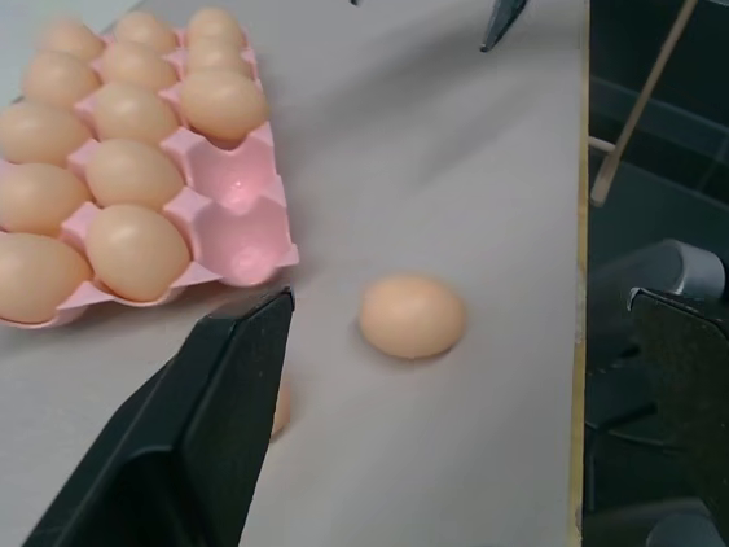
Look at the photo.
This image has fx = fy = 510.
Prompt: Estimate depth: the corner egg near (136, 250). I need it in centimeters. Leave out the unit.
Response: 21.5

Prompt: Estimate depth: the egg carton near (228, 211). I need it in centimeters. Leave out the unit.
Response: 25.4

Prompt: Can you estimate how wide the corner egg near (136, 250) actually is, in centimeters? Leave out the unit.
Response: 4.3

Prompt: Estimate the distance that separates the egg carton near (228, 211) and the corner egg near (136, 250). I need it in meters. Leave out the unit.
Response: 0.051

